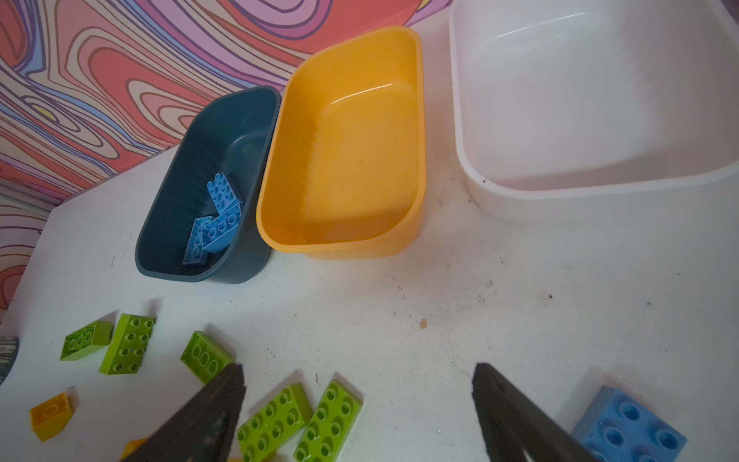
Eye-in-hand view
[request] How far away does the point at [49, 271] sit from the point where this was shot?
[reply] About 50.9 cm
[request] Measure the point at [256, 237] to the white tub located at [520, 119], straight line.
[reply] About 29.2 cm
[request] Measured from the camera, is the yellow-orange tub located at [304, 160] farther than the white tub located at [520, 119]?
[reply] Yes
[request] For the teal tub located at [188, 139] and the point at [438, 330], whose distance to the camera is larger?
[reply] The teal tub located at [188, 139]
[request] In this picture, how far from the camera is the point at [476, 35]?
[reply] About 29.2 cm
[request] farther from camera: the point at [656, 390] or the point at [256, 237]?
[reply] The point at [256, 237]
